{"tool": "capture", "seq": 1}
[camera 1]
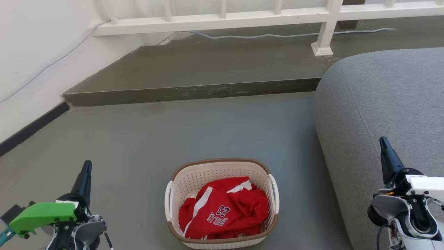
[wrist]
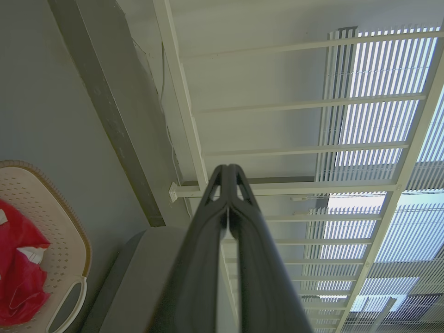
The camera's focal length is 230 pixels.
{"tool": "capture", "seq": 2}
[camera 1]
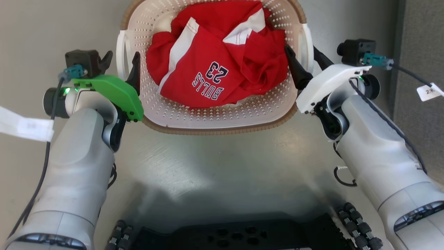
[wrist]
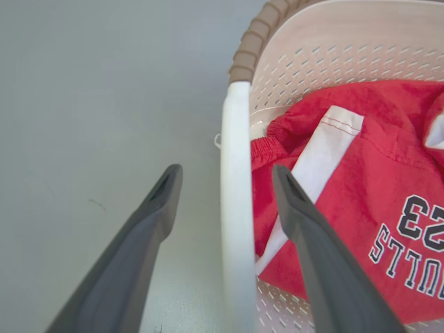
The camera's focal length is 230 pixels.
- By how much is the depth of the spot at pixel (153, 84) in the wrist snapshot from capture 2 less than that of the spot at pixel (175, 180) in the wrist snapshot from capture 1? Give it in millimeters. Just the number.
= 882
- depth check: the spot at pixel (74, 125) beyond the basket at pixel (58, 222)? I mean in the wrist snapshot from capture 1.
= yes
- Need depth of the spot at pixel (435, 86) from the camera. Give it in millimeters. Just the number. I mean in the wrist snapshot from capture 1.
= 675
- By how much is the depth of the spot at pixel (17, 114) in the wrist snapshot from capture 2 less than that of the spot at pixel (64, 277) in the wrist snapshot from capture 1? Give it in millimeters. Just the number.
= 227
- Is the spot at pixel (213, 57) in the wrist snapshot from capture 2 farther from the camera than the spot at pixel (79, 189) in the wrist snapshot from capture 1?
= no
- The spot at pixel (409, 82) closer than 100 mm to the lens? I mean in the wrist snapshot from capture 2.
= no
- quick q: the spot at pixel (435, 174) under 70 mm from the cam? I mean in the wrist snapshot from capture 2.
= no
